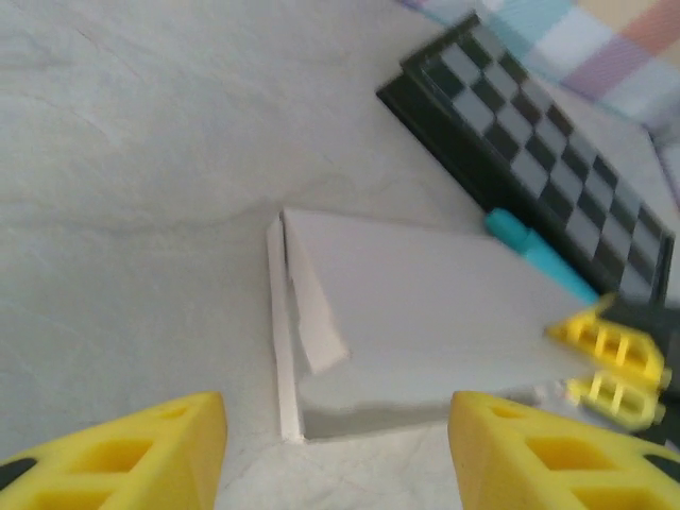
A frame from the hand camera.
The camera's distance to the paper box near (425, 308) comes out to 217 mm.
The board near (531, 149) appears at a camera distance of 414 mm.
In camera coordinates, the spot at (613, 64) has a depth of 603 mm.
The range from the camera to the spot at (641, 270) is 426 mm.
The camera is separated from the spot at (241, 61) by 337 mm.
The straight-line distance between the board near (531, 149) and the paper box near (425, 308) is 282 mm.
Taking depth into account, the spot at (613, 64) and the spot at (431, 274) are 574 mm apart.
